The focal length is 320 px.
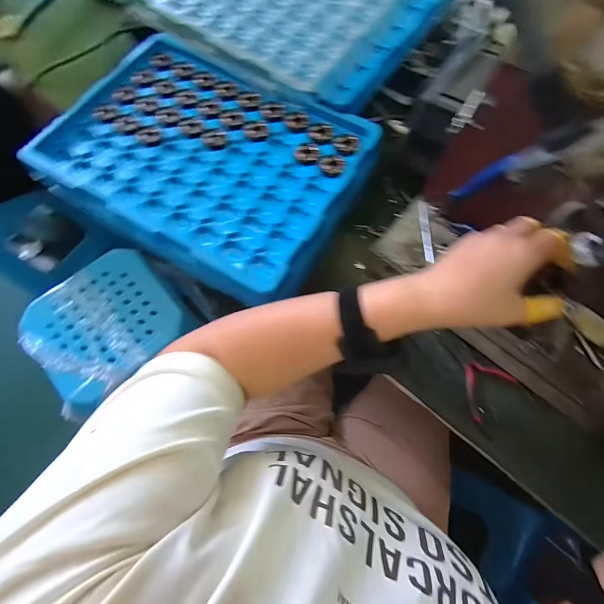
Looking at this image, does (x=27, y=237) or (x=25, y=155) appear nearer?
(x=25, y=155)

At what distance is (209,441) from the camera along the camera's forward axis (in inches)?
8.91

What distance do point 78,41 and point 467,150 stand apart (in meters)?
0.689

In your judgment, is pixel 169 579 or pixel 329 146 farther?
pixel 329 146

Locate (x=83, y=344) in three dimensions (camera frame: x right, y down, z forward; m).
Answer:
(-0.463, 0.090, 0.685)

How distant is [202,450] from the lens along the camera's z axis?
0.219m

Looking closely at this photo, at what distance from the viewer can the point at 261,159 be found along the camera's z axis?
415 millimetres

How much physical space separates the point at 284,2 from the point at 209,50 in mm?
136

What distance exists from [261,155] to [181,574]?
412 millimetres

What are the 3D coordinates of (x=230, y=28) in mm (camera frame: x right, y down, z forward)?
(-98, -371, 440)

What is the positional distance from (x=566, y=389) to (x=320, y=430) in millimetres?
335

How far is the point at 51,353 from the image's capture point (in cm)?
68.9

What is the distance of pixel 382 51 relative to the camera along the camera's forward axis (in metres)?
0.424

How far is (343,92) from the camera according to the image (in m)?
0.419

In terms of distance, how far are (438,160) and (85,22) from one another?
0.668m

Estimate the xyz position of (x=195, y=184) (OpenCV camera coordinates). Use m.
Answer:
(-0.132, -0.147, 0.404)

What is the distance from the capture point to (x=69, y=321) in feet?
2.310

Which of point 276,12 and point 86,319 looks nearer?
point 276,12

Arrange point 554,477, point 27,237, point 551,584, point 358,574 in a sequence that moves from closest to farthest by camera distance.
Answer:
1. point 358,574
2. point 551,584
3. point 554,477
4. point 27,237

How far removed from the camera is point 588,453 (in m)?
0.347

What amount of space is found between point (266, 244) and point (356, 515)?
0.278 metres

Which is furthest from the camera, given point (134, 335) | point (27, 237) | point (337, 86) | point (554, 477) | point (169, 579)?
point (27, 237)

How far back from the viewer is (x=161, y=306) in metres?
0.756
